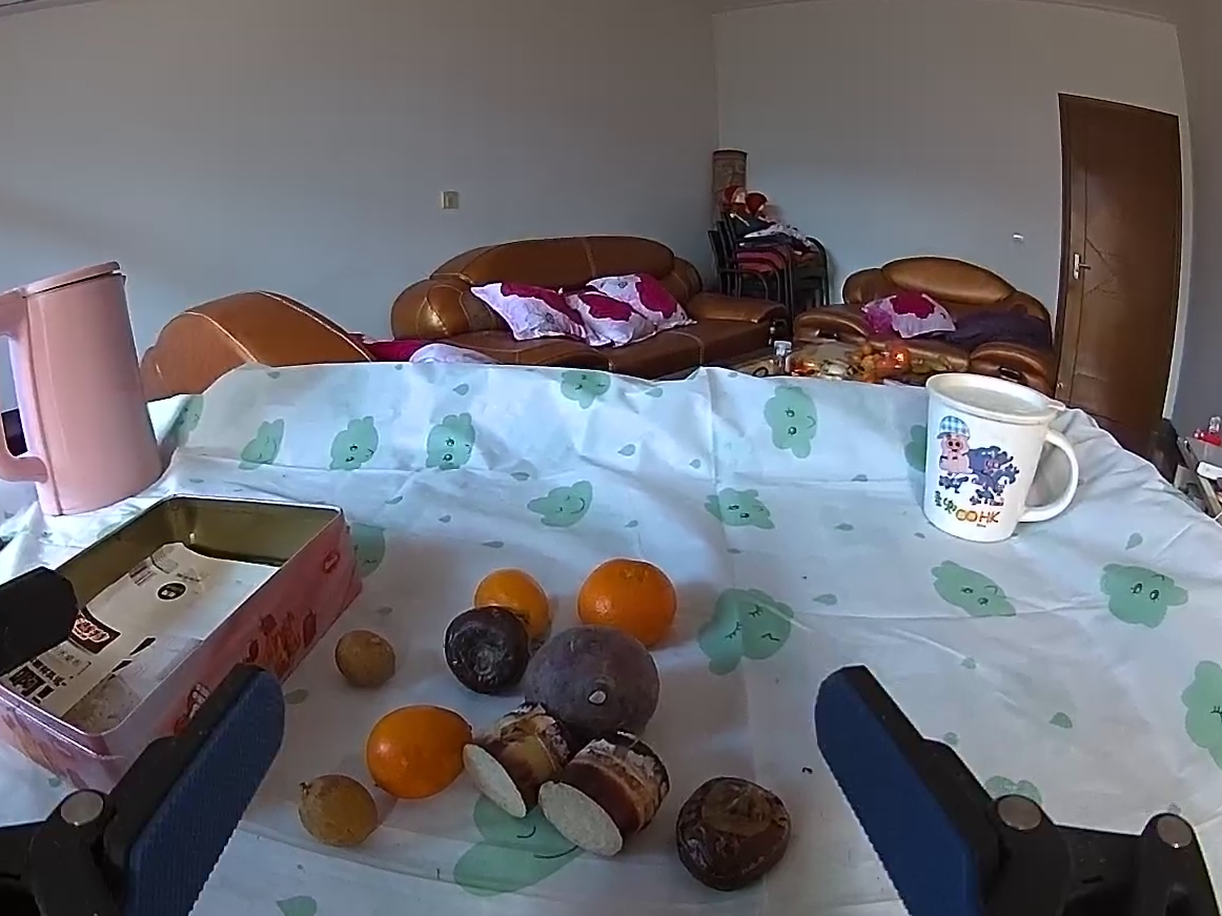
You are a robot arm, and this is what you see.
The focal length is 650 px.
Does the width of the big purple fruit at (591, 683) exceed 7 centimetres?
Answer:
No
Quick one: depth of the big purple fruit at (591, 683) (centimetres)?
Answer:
22.0 centimetres from the camera.
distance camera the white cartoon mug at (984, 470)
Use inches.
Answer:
Close to 13.7 inches.
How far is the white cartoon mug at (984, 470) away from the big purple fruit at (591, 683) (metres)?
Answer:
The distance is about 0.306 metres.
